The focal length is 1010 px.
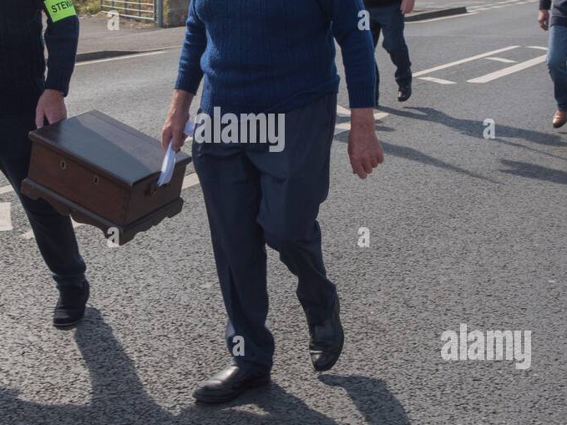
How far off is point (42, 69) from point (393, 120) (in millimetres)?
5511

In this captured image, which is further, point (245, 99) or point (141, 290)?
point (141, 290)

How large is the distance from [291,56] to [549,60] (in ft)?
18.2

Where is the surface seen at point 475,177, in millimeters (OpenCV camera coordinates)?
(1348, -248, 7128)

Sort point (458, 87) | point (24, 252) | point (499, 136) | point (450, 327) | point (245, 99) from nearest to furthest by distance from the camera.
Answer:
1. point (245, 99)
2. point (450, 327)
3. point (24, 252)
4. point (499, 136)
5. point (458, 87)

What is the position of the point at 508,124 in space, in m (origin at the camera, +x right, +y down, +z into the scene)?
(2.02, -0.79, 9.09)

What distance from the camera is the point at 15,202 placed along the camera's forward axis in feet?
20.4

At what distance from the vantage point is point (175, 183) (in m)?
3.90

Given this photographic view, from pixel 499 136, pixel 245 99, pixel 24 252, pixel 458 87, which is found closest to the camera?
pixel 245 99

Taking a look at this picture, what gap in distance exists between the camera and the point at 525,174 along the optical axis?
723 centimetres

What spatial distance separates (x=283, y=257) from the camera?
3645 mm

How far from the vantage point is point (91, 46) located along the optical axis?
15.7m

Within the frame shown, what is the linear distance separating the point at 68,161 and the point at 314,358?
3.87ft

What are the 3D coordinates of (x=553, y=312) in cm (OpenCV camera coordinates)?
(119, 44, 453)

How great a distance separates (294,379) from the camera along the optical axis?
150 inches

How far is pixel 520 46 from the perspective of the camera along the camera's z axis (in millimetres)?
15664

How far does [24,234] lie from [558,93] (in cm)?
504

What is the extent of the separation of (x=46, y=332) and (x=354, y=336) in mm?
1288

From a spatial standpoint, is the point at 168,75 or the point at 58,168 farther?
the point at 168,75

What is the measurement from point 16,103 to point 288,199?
1.24 metres

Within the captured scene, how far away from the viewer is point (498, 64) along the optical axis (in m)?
13.4

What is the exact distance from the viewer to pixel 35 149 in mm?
3708
